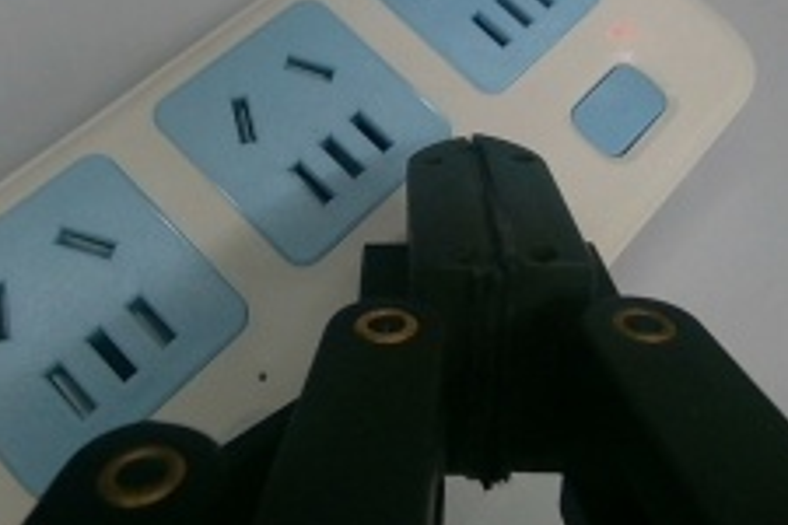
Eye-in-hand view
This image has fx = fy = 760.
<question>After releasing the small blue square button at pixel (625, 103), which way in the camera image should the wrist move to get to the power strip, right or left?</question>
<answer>left</answer>
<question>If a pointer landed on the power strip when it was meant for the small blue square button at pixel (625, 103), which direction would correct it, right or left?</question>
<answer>right</answer>
